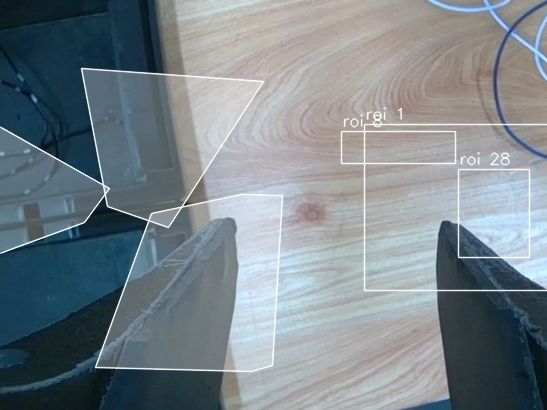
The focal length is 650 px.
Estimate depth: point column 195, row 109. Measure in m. 0.364 m.
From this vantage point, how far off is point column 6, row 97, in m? 0.369 m.
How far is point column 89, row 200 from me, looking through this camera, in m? 0.296 m.
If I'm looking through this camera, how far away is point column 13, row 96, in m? 0.369 m.
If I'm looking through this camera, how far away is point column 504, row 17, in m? 0.349 m.
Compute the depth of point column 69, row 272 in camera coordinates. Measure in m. 0.371 m.
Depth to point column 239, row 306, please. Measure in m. 0.366 m.
